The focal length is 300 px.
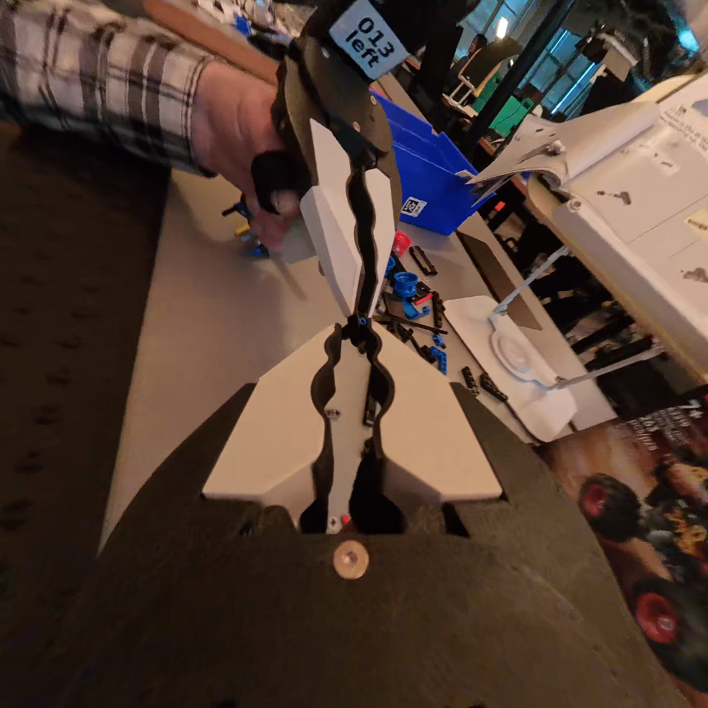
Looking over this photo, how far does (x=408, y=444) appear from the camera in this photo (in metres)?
0.074

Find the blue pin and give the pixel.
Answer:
(361, 320)

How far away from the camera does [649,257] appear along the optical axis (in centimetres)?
29.1

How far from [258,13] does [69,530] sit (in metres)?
0.955

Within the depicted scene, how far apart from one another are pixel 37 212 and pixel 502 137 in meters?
2.920

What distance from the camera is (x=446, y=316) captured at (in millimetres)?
413

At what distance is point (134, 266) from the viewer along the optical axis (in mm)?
214

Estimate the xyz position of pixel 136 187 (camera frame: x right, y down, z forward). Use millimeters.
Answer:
(-185, -141, 252)

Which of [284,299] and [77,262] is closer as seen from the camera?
[77,262]

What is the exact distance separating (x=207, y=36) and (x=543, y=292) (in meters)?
2.478

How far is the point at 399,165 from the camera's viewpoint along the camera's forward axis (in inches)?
16.52

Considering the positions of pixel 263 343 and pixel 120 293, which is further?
pixel 263 343

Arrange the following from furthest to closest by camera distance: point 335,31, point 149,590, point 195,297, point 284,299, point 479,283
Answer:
point 479,283
point 284,299
point 195,297
point 335,31
point 149,590

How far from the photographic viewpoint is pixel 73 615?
0.120m

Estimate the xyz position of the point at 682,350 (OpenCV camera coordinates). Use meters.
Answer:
(0.309, -0.003, 0.280)

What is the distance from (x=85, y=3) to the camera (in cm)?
20.4

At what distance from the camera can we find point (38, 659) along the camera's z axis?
108 mm

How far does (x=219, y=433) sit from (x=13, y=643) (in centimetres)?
12.4
